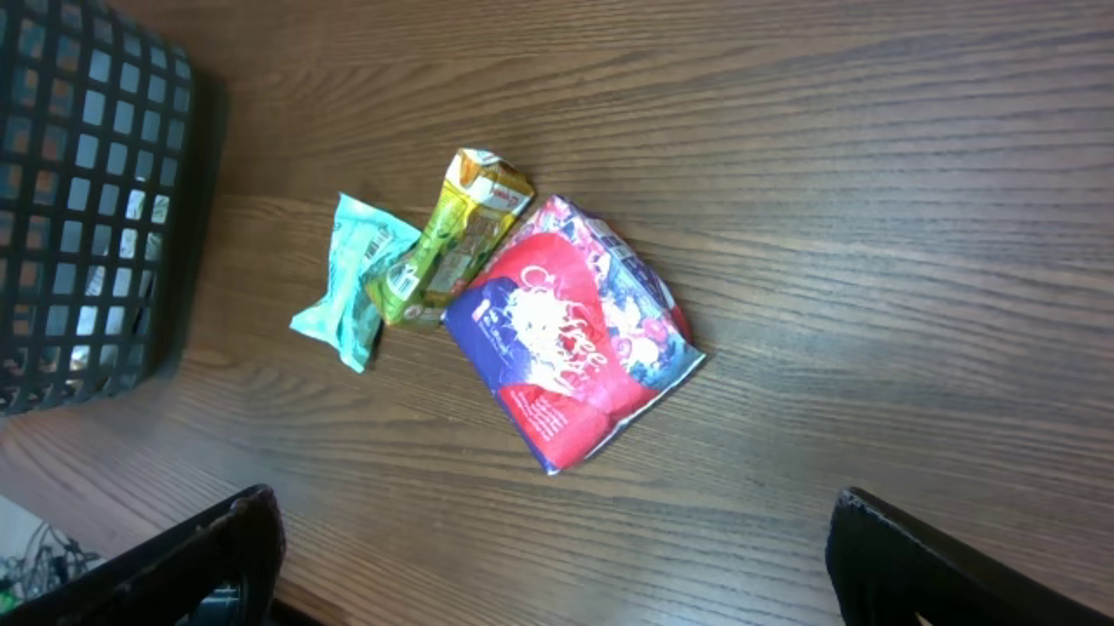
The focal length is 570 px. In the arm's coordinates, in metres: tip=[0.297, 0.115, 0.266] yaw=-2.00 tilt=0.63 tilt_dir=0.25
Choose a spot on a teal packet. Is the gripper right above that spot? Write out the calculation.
Teal packet: pixel (373, 235)
Spot straight below the gripper: (741, 388)
Error right in the image: about -0.276 m
Error up in the image: about 0.110 m
Image right, in the arm's axes = (cos(yaw), sin(yaw)) = (cos(-2.00), sin(-2.00)) = (-0.416, -0.909)
Image up, in the arm's axes = (-sin(yaw), cos(yaw)) = (0.909, -0.416)
Move = error right * image right + error up * image up = -0.276 * (-0.416, -0.909) + 0.110 * (0.909, -0.416) = (0.215, 0.205) m
Target = tip + move = (0.297, 0.115) + (0.215, 0.205) = (0.512, 0.320) m
Distance to move = sqrt(0.215^2 + 0.205^2) = 0.297 m
Lined up (within 0.02 m)? 0.297 >= 0.02, so no
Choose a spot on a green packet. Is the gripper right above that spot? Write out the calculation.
Green packet: pixel (484, 199)
Spot straight below the gripper: (741, 388)
Error right in the image: about -0.158 m
Error up in the image: about 0.122 m
Image right, in the arm's axes = (cos(yaw), sin(yaw)) = (cos(-2.00), sin(-2.00)) = (-0.416, -0.909)
Image up, in the arm's axes = (-sin(yaw), cos(yaw)) = (0.909, -0.416)
Move = error right * image right + error up * image up = -0.158 * (-0.416, -0.909) + 0.122 * (0.909, -0.416) = (0.177, 0.093) m
Target = tip + move = (0.297, 0.115) + (0.177, 0.093) = (0.474, 0.208) m
Distance to move = sqrt(0.177^2 + 0.093^2) = 0.200 m
Lined up (within 0.02 m)? 0.200 >= 0.02, so no
